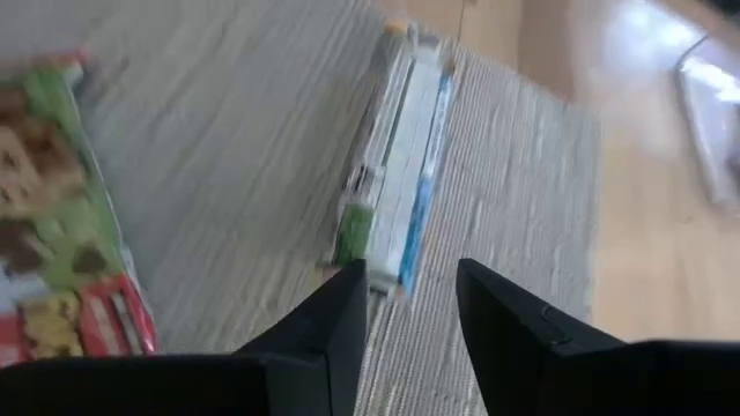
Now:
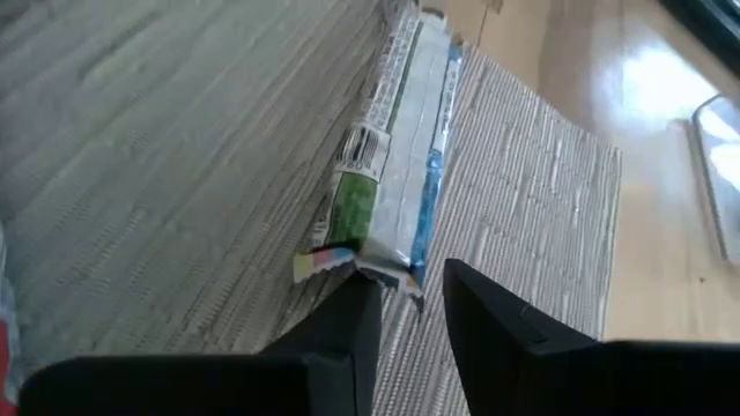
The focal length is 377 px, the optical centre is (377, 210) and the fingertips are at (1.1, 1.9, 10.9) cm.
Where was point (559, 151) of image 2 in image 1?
[542, 123]
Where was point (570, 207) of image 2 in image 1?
[556, 172]
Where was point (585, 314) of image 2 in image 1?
[575, 264]
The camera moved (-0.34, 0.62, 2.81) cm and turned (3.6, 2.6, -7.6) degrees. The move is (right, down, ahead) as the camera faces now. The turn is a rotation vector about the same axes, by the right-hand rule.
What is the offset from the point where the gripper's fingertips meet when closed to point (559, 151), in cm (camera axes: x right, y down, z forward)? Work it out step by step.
Same point in image 1: (542, 123)
Lens distortion: small
Without the rotation = (542, 123) rotated by (-3.6, -2.6, 7.6) degrees = (529, 170)
Disparity in x = 529 − 559 = -30 px
Pixels from centre = 529 − 377 = 152 px
Depth = (focal length × move right − pixels from centre × move ahead) / disparity = (377 × (-0.34) − 152 × 2.81) / (-30) = (-128.18 − 427.12) / (-30) = -555.3 / (-30) = 18.5 cm
Right of the camera = (x − centre x) × depth / focal length = (559 − 377) × 18.5 / 377 = 8.9 cm
Down from the camera = (y − centre y) × depth / focal length = (151 − 210) × 18.5 / 377 = -2.9 cm
From the fingertips = (right, down, depth) − fingertips = (8.9, -2.9, 18.5) − (1.1, 1.9, 10.9) = (7.8, -4.8, 7.6) cm
Between the fingers? no
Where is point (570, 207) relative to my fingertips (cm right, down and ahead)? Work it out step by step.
Same point in image 1: (556, 172)
Lens distortion: small
Without the rotation = (556, 172) rotated by (-3.6, -2.6, 7.6) degrees = (537, 219)
Disparity in x = 537 − 570 = -33 px
Pixels from centre = 537 − 377 = 160 px
Depth = (focal length × move right − pixels from centre × move ahead) / disparity = (377 × (-0.34) − 160 × 2.81) / (-33) = (-128.18 − 449.6) / (-33) = -577.78 / (-33) = 17.5 cm
Right of the camera = (x − centre x) × depth / focal length = (570 − 377) × 17.5 / 377 = 9.0 cm
Down from the camera = (y − centre y) × depth / focal length = (207 − 210) × 17.5 / 377 = -0.1 cm
From the fingertips = (right, down, depth) − fingertips = (9.0, -0.1, 17.5) − (1.1, 1.9, 10.9) = (7.9, -2.0, 6.6) cm
Between the fingers? no
